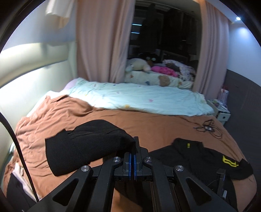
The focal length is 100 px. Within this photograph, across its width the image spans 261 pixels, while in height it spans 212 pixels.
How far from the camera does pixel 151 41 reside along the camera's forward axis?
1314mm

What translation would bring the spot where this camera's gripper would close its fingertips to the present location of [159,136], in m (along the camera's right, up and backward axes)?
(0.184, -0.116, -0.479)

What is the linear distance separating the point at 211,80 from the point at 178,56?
746 mm

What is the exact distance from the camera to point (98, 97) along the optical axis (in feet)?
2.966

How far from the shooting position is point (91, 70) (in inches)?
48.87

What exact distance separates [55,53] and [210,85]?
88.26 inches

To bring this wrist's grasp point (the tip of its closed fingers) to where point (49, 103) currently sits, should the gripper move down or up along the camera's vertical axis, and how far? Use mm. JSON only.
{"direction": "up", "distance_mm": 97}

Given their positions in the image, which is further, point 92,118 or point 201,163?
point 92,118

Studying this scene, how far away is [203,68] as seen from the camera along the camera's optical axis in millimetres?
1110

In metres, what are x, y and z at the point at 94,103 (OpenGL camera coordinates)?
(-0.312, 0.078, -0.823)

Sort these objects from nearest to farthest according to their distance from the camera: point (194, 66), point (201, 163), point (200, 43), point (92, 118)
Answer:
point (201, 163)
point (92, 118)
point (200, 43)
point (194, 66)

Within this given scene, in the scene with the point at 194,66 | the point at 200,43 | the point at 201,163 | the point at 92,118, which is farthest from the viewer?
the point at 194,66

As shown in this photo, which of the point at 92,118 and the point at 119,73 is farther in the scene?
the point at 119,73

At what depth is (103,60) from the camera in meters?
1.162

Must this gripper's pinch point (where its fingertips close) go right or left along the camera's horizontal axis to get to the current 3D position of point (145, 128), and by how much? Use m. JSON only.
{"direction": "right", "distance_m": 0.100}

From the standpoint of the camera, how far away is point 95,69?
1236 millimetres

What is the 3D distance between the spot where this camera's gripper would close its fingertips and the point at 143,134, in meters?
0.498

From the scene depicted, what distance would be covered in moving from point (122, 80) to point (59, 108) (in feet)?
3.159

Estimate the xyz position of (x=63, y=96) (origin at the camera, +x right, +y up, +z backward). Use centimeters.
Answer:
(-53.2, 12.1, -65.9)

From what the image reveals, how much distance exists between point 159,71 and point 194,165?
138.8 centimetres

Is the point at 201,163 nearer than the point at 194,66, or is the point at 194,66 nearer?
the point at 201,163

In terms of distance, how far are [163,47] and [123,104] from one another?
1.420 meters

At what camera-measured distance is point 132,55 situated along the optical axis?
1.497 meters

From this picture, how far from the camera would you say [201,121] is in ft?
2.470

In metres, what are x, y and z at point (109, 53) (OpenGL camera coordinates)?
(-0.273, 0.748, -1.109)

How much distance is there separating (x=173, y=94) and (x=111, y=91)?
2.354 ft

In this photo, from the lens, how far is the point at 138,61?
1326mm
